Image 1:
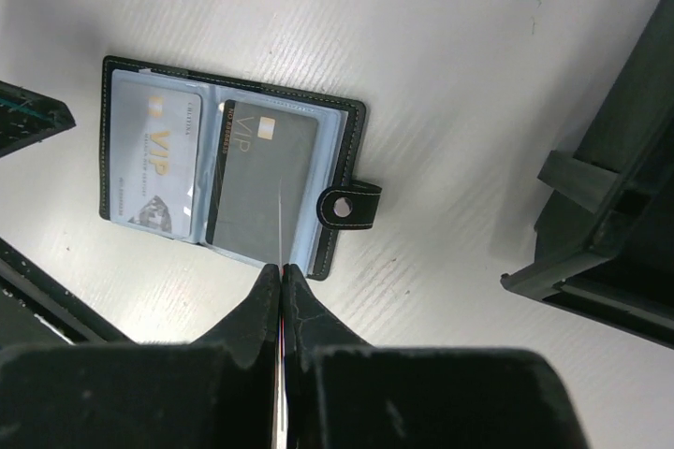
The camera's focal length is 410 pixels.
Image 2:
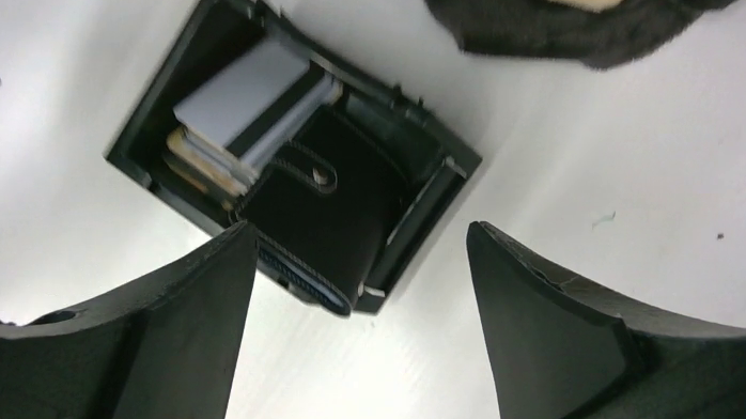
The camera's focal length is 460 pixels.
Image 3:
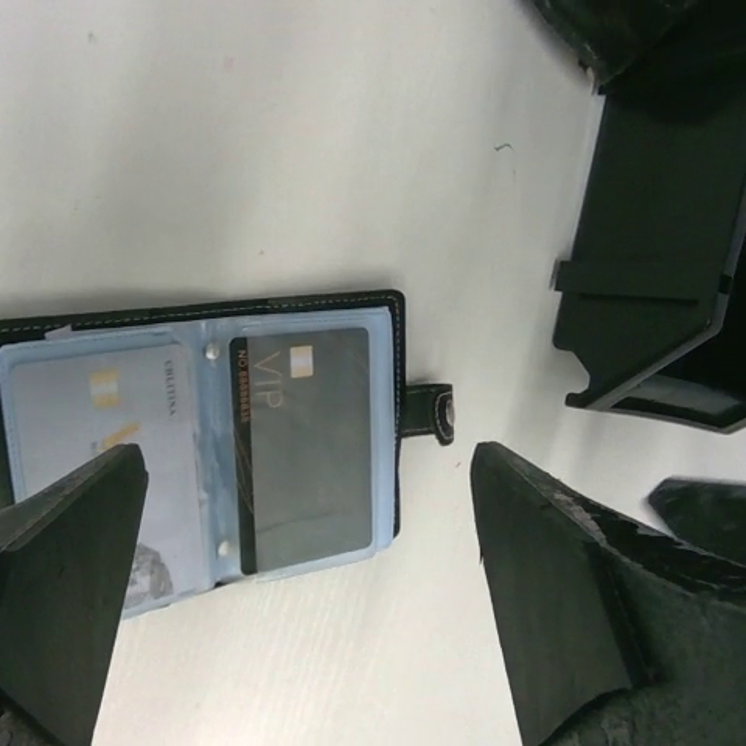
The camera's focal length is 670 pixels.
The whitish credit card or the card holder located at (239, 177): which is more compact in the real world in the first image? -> The whitish credit card.
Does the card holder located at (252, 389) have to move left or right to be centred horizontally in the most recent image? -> Right.
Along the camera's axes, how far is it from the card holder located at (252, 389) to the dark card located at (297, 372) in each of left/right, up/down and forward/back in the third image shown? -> Right: 1.5 cm, up: 0.6 cm, forward: 0.7 cm.
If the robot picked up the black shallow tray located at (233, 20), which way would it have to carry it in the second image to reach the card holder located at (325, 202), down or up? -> Down.
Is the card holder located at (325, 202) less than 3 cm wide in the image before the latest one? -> No.
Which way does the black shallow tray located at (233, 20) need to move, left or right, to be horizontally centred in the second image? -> Right.
